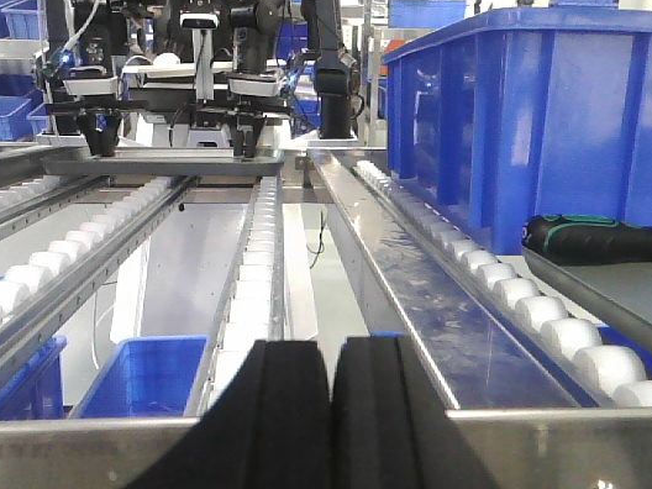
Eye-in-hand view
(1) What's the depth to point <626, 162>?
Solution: It's 16.6 inches away.
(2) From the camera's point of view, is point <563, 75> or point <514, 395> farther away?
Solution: Point <563, 75> is farther.
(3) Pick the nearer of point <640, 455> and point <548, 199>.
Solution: It looks like point <640, 455> is nearer.
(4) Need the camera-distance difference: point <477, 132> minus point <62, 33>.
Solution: Something like -22.4 inches.
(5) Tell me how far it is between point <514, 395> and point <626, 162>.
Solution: 10.2 inches or so.
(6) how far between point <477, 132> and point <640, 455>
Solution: roughly 12.0 inches
